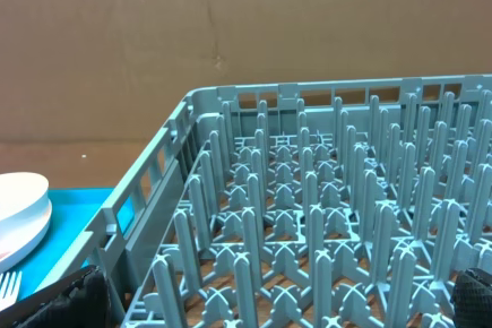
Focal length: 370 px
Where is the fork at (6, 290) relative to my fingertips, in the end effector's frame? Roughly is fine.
Left: 25 centimetres / down: 18 centimetres / forward: 17 centimetres.
